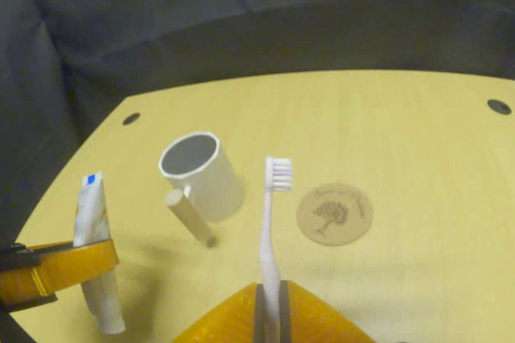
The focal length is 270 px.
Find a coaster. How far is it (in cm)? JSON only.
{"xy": [334, 214], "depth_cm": 33.2}
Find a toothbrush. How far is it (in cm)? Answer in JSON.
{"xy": [269, 269], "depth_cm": 14.8}
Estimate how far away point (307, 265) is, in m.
0.287
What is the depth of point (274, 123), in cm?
50.6
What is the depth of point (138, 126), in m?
0.632
